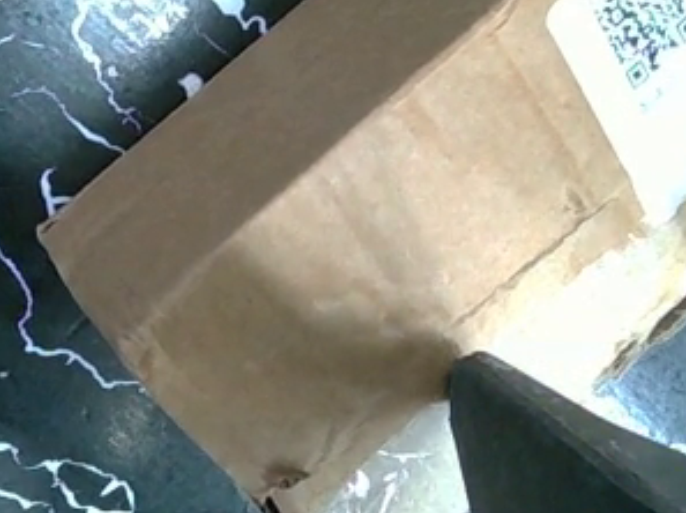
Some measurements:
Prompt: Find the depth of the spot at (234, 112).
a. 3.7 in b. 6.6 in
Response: b.

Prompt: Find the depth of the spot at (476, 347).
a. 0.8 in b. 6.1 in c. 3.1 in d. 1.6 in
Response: b.

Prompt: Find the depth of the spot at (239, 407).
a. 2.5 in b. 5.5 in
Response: b.

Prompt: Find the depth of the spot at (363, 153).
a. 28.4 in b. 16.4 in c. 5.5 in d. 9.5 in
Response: c.

